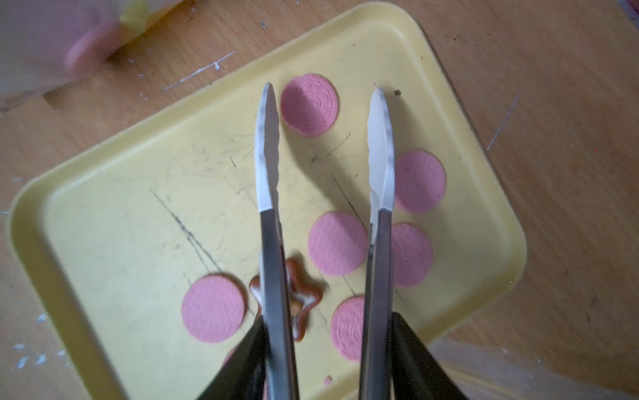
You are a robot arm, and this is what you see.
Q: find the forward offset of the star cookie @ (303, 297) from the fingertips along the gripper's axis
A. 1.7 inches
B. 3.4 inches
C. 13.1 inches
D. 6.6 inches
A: A
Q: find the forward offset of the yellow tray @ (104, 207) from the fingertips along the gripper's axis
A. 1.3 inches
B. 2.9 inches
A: B
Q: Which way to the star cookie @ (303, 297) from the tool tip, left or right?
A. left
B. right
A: A
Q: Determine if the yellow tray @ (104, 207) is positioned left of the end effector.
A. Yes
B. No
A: A
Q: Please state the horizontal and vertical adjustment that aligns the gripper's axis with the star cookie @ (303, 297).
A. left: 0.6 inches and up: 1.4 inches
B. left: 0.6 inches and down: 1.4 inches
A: B
